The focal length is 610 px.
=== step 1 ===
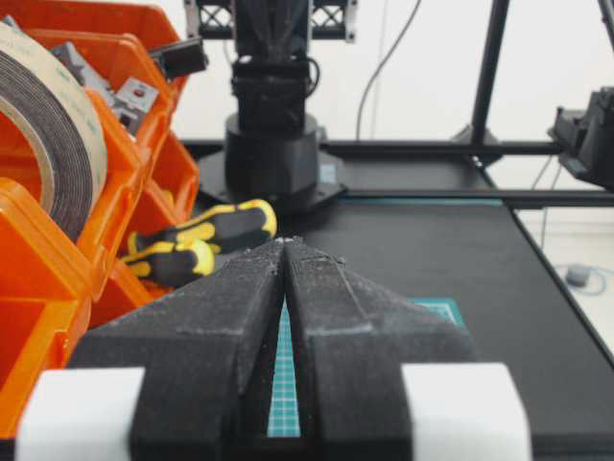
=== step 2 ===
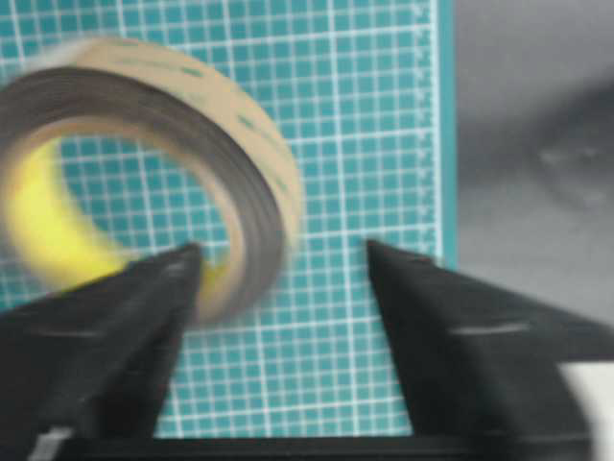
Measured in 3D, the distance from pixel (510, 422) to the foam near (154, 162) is 25.2 cm.
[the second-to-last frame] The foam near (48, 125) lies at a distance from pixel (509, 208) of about 69.6 cm.
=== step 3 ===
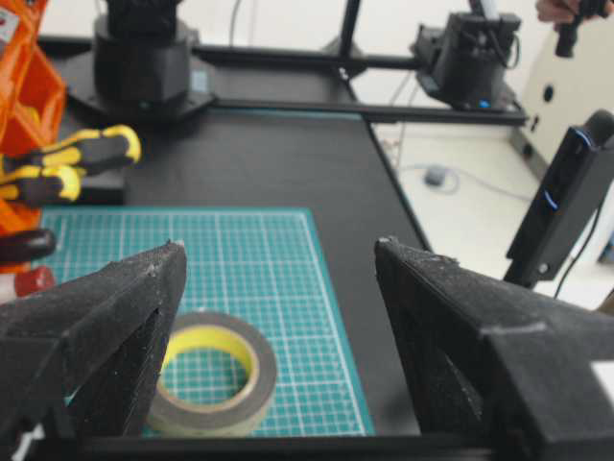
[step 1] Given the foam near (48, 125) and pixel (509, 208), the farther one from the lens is pixel (509, 208).
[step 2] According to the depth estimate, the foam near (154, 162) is 31.0 cm from the camera.
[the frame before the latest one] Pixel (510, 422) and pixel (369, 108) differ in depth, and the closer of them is pixel (510, 422).
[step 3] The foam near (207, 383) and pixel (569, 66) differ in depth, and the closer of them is the foam near (207, 383).
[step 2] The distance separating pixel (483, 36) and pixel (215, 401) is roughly 24.1 cm.
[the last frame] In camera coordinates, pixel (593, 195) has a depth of 45.5 cm.
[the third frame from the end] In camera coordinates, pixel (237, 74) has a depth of 70.6 cm.
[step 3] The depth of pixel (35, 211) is 43.9 cm.
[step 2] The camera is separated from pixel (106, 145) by 30.7 cm.
